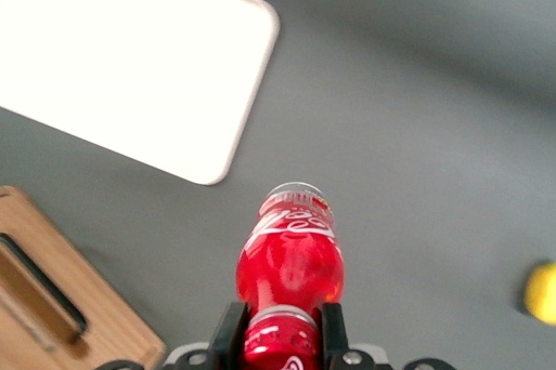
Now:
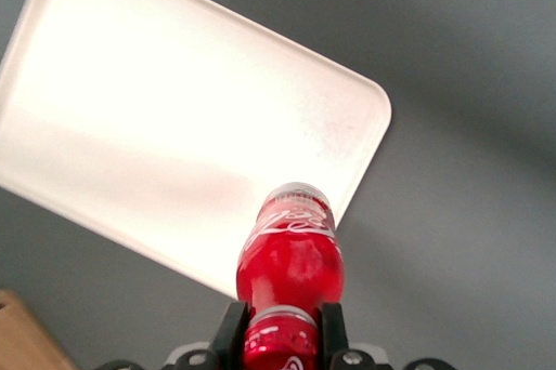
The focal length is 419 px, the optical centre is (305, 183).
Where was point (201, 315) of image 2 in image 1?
[155, 193]
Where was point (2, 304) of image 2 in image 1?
[10, 193]
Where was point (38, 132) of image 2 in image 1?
[20, 63]
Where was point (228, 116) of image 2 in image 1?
[157, 35]
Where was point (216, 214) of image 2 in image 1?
[157, 113]
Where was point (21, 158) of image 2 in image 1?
[10, 84]
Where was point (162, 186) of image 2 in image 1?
[115, 95]
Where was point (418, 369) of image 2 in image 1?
on the gripper
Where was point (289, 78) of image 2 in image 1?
[200, 0]
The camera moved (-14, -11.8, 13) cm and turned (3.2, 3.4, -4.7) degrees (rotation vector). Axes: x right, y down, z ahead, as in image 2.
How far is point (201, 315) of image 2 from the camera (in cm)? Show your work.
Same point in image 1: (155, 193)
Lens distortion: small
With the camera's turn undone = (155, 193) rotated by (-3.2, -3.4, 4.7) degrees = (125, 203)
Disparity in y = 203 - 315 = -112 px
Pixels from centre = 203 - 183 = 20 px
Depth = (focal length * move down - pixels from centre * move ahead) / disparity = (419 * (-11.8) - 20 * 13) / (-112) = (-4944.2 - 260) / (-112) = -5204.2 / (-112) = 46.5 cm
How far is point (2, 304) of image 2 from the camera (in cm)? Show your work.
Same point in image 1: (10, 193)
Lens distortion: small
With the camera's turn undone = (10, 193) rotated by (-3.2, -3.4, 4.7) degrees = (-30, 191)
Disparity in y = 191 - 304 = -113 px
Pixels from centre = 191 - 183 = 8 px
Depth = (focal length * move down - pixels from centre * move ahead) / disparity = (419 * (-11.8) - 8 * 13) / (-113) = (-4944.2 - 104) / (-113) = -5048.2 / (-113) = 44.7 cm
